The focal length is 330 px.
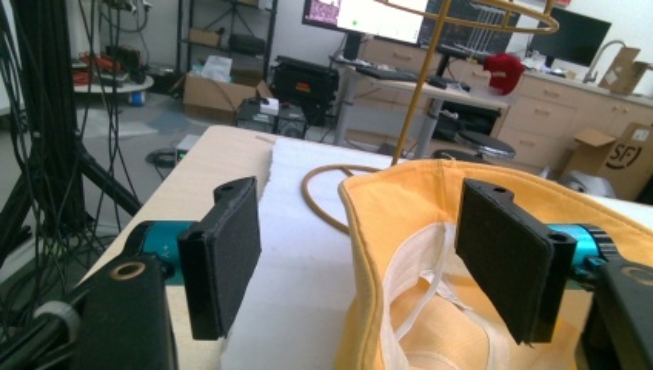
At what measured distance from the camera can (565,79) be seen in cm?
262.5

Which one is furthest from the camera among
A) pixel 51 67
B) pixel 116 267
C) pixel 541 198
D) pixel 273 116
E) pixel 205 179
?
pixel 273 116

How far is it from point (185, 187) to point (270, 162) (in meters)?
0.110

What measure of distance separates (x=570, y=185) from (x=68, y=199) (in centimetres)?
265.2

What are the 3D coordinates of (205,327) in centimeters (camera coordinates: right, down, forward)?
(-2.6, 3.2, 7.3)

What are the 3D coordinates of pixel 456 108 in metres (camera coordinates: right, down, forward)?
(1.055, -0.603, 2.675)

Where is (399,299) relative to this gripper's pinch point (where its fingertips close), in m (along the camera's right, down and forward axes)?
(0.030, 0.057, 0.071)

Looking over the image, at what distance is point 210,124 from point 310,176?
7.304 feet

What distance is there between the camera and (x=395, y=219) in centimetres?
18.2

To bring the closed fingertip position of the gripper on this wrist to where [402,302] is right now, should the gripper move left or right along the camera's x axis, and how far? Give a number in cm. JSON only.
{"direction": "right", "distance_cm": 3.1}

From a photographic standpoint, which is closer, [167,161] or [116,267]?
[116,267]

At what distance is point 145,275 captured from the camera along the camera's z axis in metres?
0.062

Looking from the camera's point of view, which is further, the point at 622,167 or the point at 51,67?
the point at 622,167

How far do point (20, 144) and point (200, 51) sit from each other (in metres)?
2.242

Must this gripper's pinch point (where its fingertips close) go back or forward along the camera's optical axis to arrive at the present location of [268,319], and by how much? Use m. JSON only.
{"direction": "forward", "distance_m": 0.064}

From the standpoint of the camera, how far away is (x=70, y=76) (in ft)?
3.036

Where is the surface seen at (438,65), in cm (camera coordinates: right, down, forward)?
(68.4, -71.6, 201.5)

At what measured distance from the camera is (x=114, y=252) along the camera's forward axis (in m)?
0.216

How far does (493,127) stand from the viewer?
107.74 inches

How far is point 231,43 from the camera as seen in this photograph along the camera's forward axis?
8.912 feet

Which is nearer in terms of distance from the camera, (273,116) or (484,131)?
(273,116)

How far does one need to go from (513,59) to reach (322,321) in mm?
1792

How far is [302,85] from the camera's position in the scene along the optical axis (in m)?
2.697

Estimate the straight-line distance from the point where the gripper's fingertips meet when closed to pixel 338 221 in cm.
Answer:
16.0

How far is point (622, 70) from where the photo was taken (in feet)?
8.626

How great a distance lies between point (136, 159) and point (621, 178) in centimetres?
331.1

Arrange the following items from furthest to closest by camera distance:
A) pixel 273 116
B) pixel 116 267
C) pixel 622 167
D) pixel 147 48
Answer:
1. pixel 147 48
2. pixel 622 167
3. pixel 273 116
4. pixel 116 267
